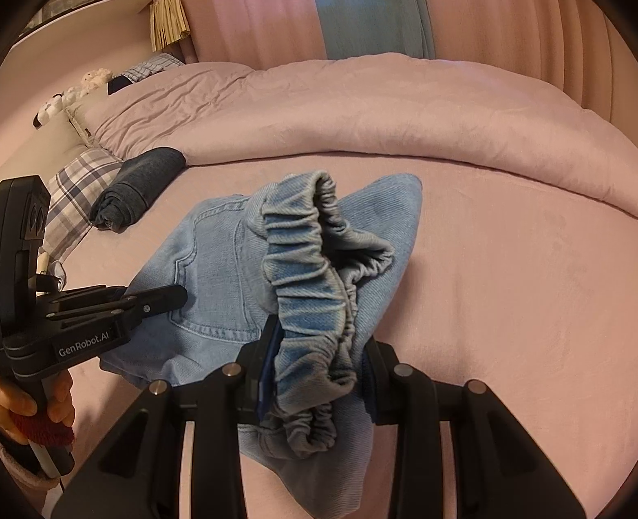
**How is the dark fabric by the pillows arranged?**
Rolled up

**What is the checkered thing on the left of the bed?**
It is a plaid pillow.

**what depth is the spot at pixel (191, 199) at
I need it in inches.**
Around 15.3 in

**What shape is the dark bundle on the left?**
Roughly cylindrical

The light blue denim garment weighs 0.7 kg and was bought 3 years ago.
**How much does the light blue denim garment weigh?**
It weighs 0.7 kg.

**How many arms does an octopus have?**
An octopus has eight arms.

